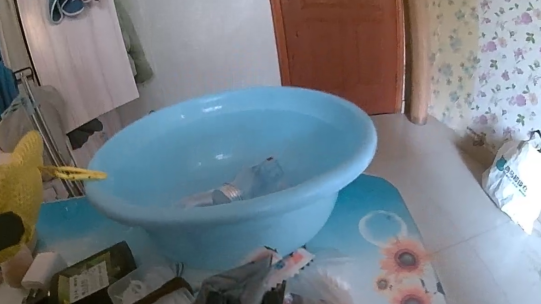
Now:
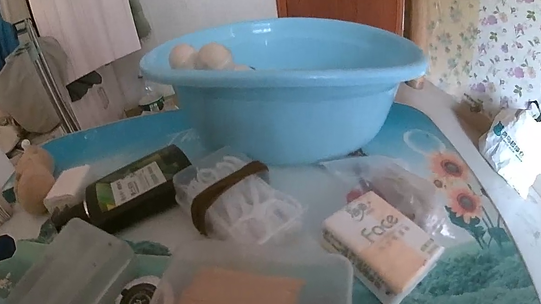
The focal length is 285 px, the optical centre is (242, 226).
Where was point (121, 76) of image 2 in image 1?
[125, 120]
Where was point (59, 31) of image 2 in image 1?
[58, 79]
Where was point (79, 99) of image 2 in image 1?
[80, 147]
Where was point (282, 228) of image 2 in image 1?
out of view
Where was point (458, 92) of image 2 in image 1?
[461, 126]
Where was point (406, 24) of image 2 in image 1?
[407, 56]
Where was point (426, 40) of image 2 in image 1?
[428, 72]
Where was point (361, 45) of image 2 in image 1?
[320, 118]
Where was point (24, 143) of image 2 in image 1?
hidden
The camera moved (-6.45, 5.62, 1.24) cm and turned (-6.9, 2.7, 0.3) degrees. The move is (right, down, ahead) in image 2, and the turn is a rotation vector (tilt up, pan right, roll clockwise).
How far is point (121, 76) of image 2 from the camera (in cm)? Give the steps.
Same point in image 1: (125, 120)
Lens distortion: too large to triangulate
Depth ≈ 130.0 cm
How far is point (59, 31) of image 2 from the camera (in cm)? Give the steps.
Same point in image 1: (58, 79)
Lens distortion: too large to triangulate
Depth ≈ 60.6 cm
